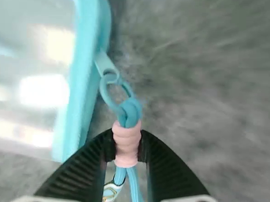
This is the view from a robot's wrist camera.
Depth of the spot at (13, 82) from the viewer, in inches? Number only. 5.7
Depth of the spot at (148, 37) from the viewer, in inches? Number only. 5.0
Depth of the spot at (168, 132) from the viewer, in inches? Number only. 6.3
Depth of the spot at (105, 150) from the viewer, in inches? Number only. 4.4
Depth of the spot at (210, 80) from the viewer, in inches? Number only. 5.4
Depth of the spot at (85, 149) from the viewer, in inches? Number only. 4.2
